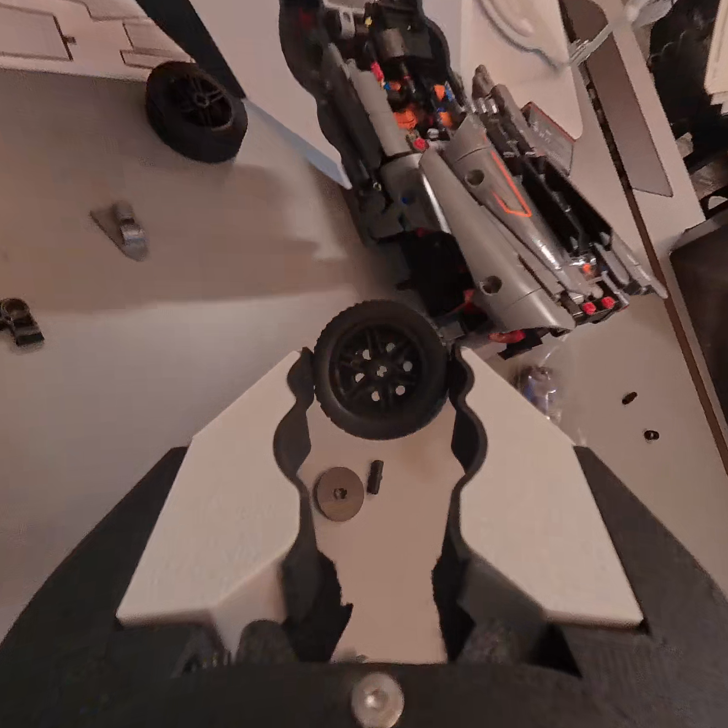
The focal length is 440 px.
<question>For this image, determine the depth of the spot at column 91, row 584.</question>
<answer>Close to 6 centimetres.</answer>
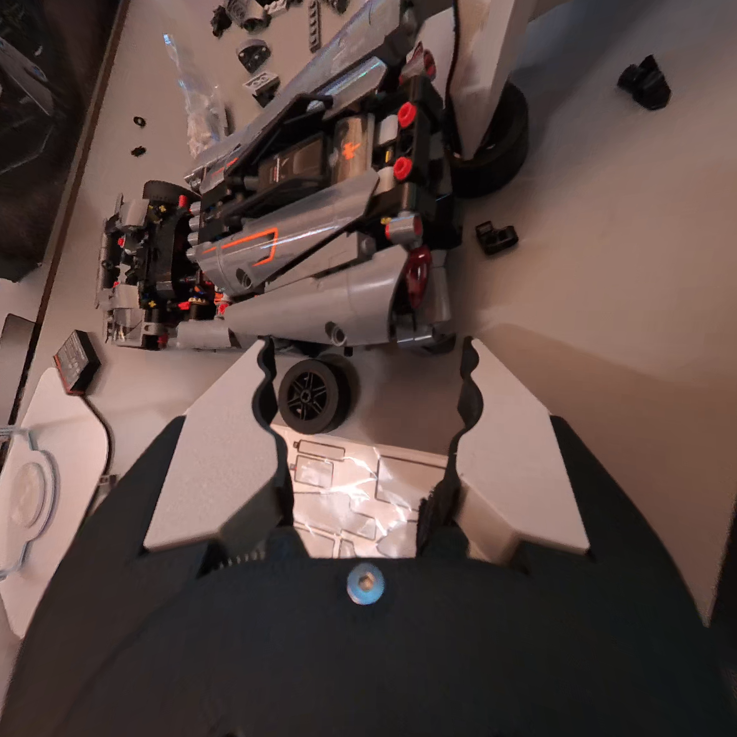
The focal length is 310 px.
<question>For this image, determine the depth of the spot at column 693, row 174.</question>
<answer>Close to 12 centimetres.</answer>
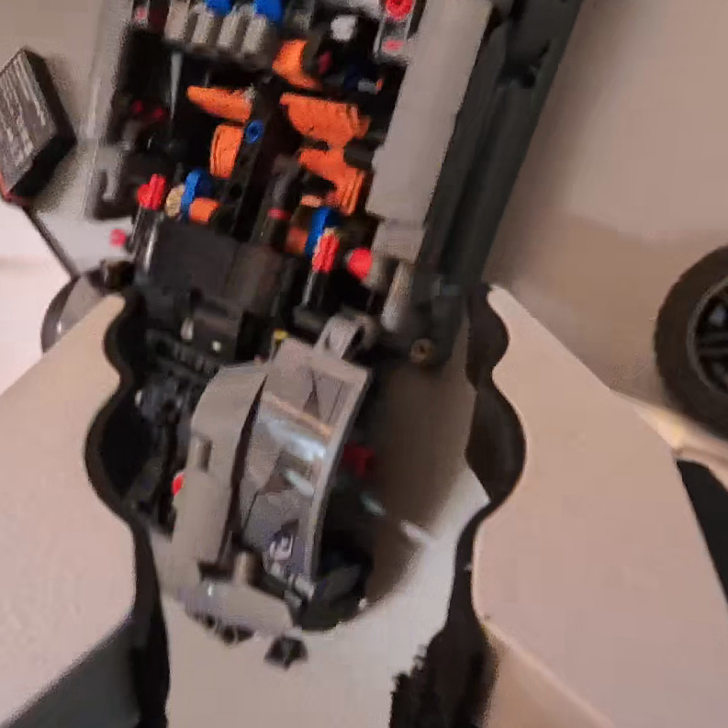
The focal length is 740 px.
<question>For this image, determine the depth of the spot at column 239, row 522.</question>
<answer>Close to 19 centimetres.</answer>
